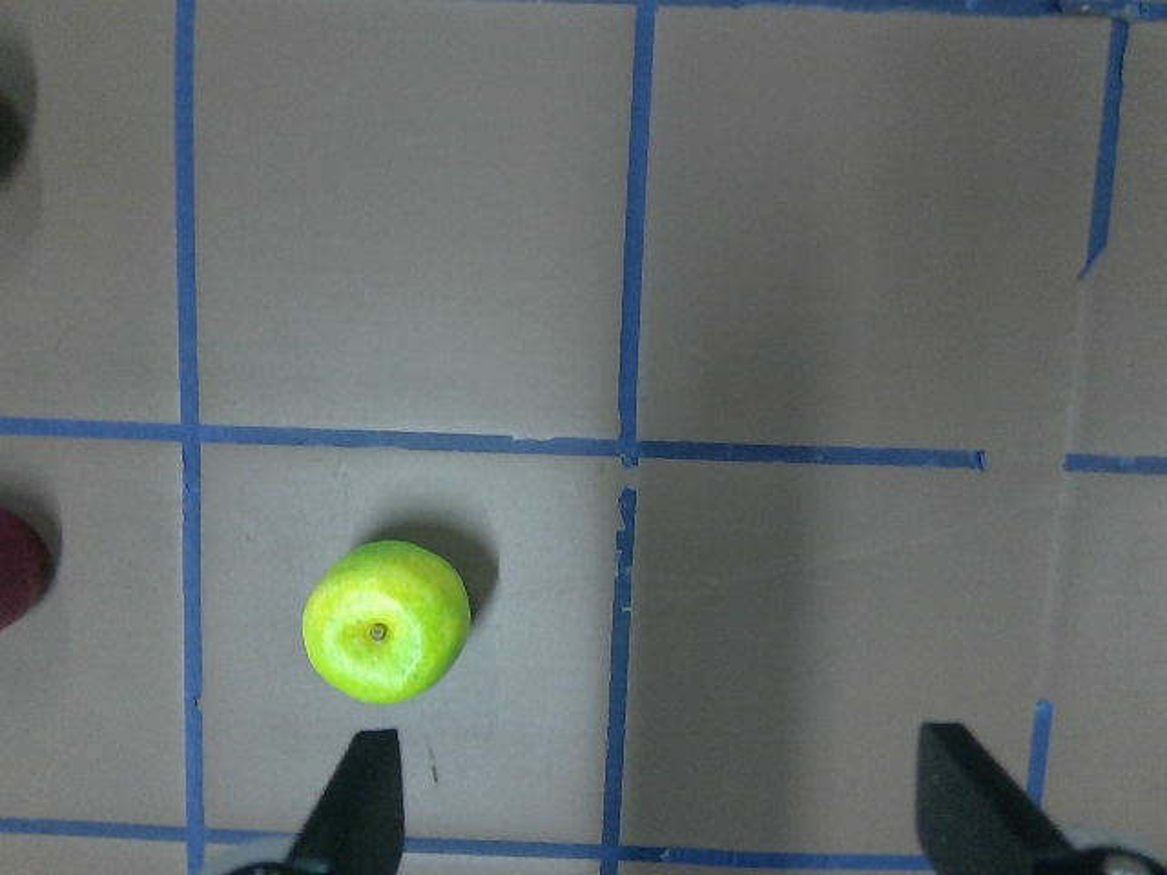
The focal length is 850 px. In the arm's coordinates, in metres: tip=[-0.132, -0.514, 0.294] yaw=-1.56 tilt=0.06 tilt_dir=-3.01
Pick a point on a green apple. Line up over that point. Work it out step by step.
Green apple: pixel (387, 622)
Spot straight below the gripper: (610, 449)
Gap right in the picture ≈ -0.110 m
Gap up in the picture ≈ -0.070 m
Picture right, in the arm's axes = (cos(yaw), sin(yaw)) = (cos(-1.56), sin(-1.56)) = (0.011, -1.000)
Picture up, in the arm's axes = (-sin(yaw), cos(yaw)) = (1.000, 0.011)
Move = gap right · picture right + gap up · picture up = -0.110 · (0.011, -1.000) + (-0.070) · (1.000, 0.011) = (-0.071, 0.109) m
New position = tip + move = (-0.132, -0.514) + (-0.071, 0.109) = (-0.203, -0.405) m
Length of the move = √((-0.071)² + 0.109²) = 0.130 m
Already lined up (within 0.02 m)? 0.130 ≥ 0.02, so no
